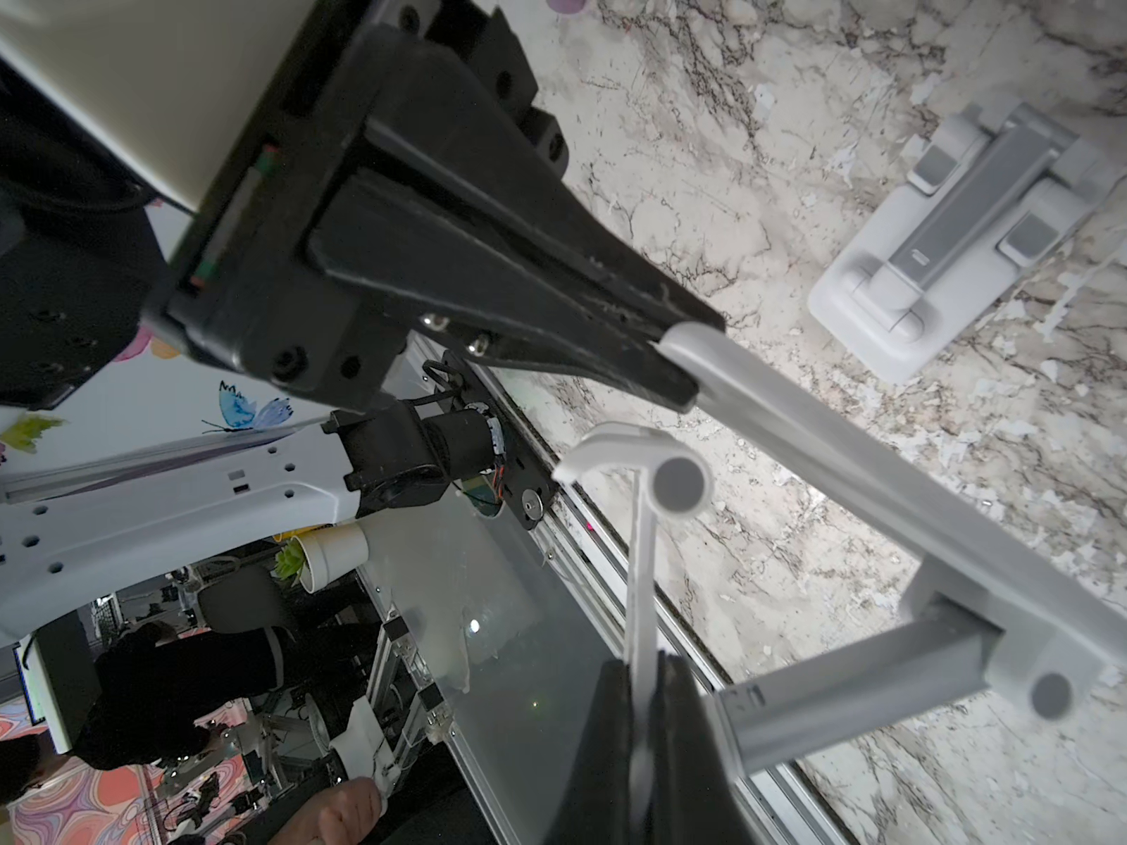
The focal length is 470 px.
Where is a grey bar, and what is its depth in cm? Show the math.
Position in the image: (1019, 153)
Opposite edges: (954, 186), (992, 221)
Apparent span = √((992 − 954)² + (221 − 186)²) = 52 px
True span ≈ 2.1 cm
Distance from the camera = focal length × true span / apparent span = 470 × 2.1 / 52 = 19.0 cm
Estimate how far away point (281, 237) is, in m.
0.088
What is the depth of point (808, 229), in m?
0.267
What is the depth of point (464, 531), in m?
0.583
